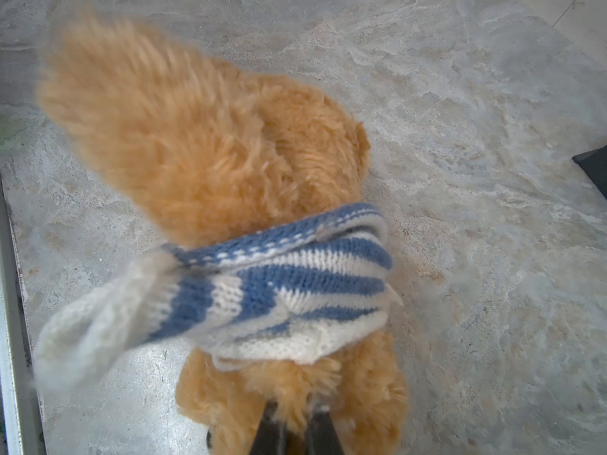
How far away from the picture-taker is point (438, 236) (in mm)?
253

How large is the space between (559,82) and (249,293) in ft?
1.606

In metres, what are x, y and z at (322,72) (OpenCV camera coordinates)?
(0.022, -0.179, 0.332)

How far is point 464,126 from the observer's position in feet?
1.035

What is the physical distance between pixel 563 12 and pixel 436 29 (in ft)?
0.680

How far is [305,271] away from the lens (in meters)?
0.072

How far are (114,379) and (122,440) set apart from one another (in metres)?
0.039

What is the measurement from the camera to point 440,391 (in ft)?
0.648

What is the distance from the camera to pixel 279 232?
71 mm

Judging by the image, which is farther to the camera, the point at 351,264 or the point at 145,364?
the point at 145,364

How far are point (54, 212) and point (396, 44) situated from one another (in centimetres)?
43.8

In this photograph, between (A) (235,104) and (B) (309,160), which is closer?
(A) (235,104)

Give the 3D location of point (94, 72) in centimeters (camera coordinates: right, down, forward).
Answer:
(-4.7, -3.3, 5.7)

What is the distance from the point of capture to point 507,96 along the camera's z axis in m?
0.342

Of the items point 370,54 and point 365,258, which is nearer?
point 365,258

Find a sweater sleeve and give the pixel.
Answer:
(96, 334)

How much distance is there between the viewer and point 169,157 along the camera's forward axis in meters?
0.059

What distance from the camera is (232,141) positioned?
6.5 centimetres
